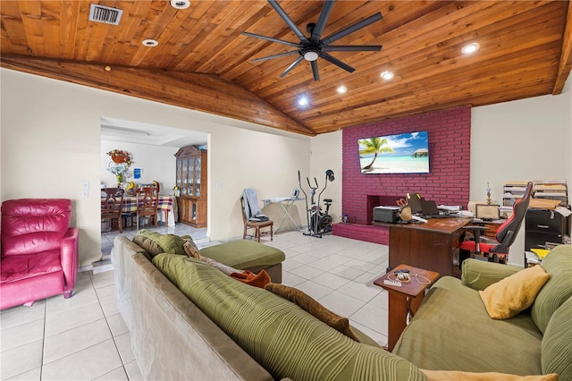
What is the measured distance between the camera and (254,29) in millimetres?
3152

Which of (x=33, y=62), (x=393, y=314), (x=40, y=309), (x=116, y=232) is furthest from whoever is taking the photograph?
(x=116, y=232)

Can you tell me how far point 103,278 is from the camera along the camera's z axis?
317cm

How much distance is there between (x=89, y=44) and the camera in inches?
117

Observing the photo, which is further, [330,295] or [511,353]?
[330,295]

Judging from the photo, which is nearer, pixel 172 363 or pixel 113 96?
pixel 172 363

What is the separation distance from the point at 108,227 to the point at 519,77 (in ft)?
28.2

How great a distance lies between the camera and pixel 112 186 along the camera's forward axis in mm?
7020

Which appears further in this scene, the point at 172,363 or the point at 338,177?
the point at 338,177

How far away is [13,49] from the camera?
9.37 feet

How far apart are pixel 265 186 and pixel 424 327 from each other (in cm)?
477

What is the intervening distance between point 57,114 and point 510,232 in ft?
17.9

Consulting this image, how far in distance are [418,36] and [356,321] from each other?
3511mm

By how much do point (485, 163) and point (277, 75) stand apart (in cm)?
414

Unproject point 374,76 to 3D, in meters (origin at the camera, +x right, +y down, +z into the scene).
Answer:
(1.51, -1.95, 4.24)

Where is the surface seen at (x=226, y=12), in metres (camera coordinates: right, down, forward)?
(-0.66, -1.97, 2.75)

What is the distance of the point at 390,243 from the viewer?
3.22 m

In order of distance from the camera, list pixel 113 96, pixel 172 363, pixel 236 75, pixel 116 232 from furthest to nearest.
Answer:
pixel 116 232 → pixel 236 75 → pixel 113 96 → pixel 172 363

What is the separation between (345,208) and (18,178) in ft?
19.6

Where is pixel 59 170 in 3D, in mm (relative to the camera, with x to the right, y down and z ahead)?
(-2999, -266, 3277)

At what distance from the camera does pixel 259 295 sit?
914 mm

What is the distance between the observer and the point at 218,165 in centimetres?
496

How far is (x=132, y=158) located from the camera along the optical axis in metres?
7.30
